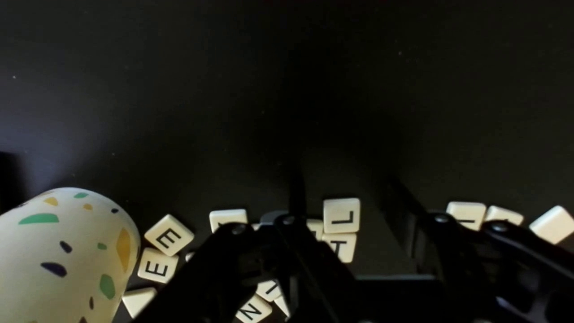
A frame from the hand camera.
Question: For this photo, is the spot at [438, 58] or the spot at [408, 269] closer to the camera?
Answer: spot at [438, 58]

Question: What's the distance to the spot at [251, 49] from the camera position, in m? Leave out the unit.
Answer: 0.136

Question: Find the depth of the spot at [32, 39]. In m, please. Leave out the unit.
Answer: 0.133

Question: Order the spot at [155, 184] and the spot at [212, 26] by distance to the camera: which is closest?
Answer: spot at [212, 26]

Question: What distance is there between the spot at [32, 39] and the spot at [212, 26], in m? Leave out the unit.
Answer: 0.073

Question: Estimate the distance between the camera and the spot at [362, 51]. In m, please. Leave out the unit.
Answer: 0.137

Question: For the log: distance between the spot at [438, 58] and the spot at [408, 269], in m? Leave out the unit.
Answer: 0.113

